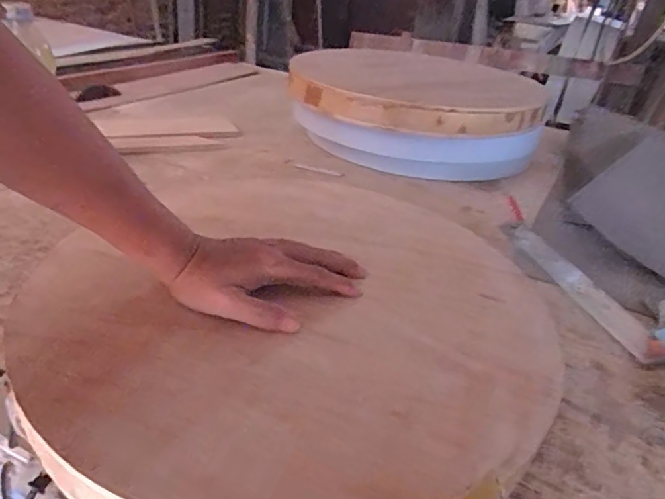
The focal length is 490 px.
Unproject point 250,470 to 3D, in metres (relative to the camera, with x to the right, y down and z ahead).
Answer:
(-0.051, 0.139, 0.308)

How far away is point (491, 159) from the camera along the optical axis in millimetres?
826

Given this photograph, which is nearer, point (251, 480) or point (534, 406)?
point (251, 480)

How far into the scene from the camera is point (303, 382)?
1.219 feet

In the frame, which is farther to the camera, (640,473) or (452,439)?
(640,473)

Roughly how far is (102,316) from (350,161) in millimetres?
589

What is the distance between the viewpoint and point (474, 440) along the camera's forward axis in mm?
344

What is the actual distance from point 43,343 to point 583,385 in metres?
0.475

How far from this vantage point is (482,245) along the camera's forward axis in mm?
587

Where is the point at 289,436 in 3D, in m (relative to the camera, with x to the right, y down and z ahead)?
(-0.029, 0.126, 0.332)

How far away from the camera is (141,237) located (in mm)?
401

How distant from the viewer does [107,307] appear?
0.430m

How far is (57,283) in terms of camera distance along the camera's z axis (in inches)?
17.71

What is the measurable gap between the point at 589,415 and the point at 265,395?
29.0cm

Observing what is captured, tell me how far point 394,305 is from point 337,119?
0.455 meters

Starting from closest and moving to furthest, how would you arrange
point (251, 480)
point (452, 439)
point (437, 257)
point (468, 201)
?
point (251, 480)
point (452, 439)
point (437, 257)
point (468, 201)

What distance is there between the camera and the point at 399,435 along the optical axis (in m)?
0.344

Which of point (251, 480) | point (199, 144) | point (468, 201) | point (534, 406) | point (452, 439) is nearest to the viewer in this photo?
point (251, 480)

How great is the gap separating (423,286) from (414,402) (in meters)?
0.153

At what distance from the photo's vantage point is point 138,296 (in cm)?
44.4

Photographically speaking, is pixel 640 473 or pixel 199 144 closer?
pixel 640 473

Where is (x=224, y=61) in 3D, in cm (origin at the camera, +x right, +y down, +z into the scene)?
(-33.7, -58.8, 153.6)

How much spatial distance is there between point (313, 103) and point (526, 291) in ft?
1.705
